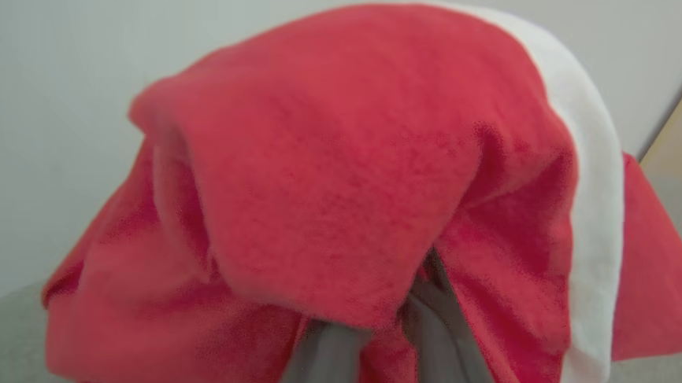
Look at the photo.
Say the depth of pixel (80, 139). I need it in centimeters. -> 42.4
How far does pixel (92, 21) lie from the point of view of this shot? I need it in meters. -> 0.374
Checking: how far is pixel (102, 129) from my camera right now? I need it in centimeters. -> 42.6
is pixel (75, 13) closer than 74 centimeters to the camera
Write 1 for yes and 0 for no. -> 1
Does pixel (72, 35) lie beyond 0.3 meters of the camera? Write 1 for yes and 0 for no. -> 1
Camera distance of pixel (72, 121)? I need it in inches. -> 16.2
